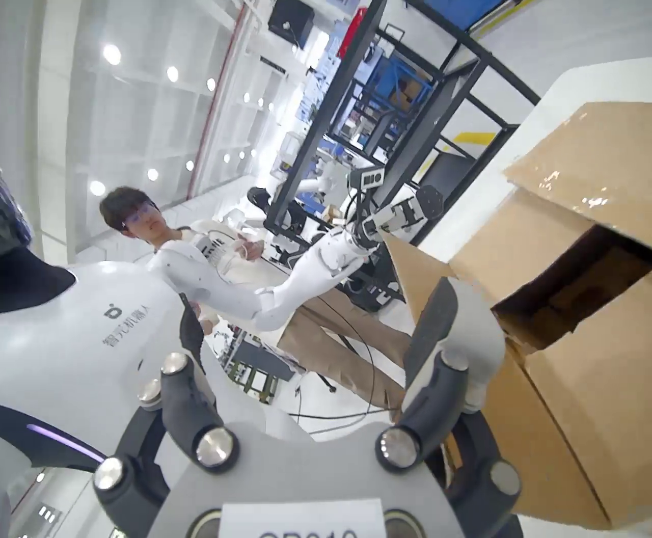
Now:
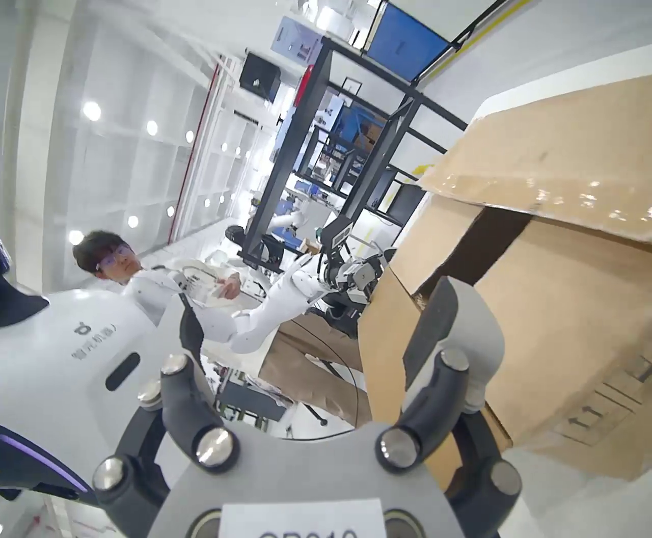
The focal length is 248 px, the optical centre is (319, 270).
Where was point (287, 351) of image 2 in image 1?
[307, 325]
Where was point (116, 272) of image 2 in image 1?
[141, 230]
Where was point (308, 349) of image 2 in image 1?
[328, 325]
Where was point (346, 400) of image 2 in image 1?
[361, 376]
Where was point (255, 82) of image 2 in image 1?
[285, 25]
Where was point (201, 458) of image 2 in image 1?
on the gripper
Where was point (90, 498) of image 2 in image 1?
hidden
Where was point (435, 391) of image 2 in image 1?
on the gripper
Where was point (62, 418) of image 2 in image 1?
[94, 409]
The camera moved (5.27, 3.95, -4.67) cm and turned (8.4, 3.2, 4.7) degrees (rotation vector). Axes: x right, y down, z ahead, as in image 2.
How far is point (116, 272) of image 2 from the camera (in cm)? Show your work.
Same point in image 1: (141, 230)
Lens distortion: small
Without the rotation = (141, 230) rotated by (-8.4, -3.2, -4.7) degrees = (120, 281)
Parallax in y = 281 − 272 = 9 px, too small to triangulate
Estimated depth ≈ 84.7 cm
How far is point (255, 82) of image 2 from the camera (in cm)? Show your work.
Same point in image 1: (285, 25)
Lens distortion: too large to triangulate
Estimated depth ≈ 336.4 cm
